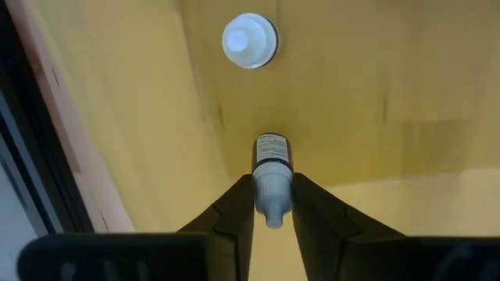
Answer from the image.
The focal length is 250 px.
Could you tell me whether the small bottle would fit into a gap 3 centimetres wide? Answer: yes
